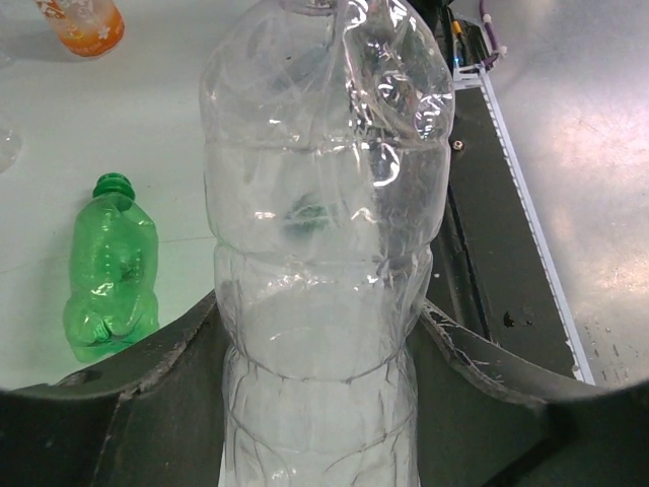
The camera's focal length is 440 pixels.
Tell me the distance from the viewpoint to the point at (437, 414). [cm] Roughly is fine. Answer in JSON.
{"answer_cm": 10}
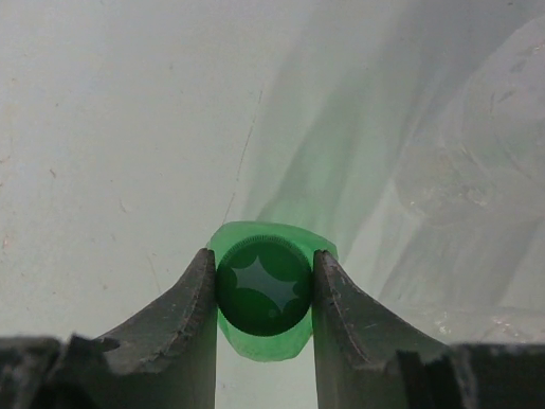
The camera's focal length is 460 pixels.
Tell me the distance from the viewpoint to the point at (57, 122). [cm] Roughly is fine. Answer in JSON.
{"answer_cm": 31}
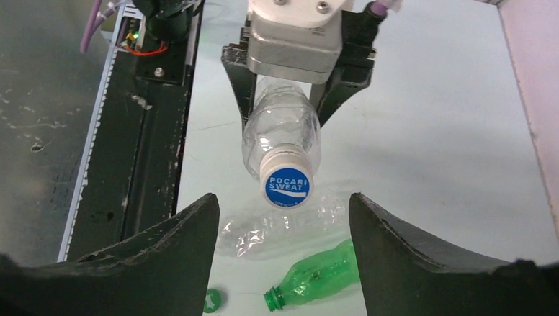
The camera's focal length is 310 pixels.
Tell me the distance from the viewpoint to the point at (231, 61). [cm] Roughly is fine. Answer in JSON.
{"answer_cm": 19}
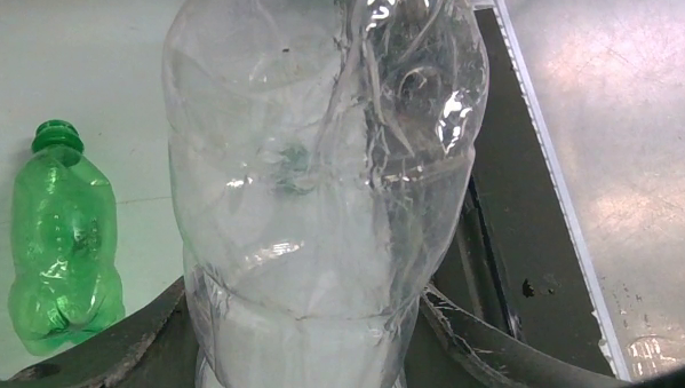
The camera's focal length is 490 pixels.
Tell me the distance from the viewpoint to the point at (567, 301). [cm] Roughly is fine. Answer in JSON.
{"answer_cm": 33}
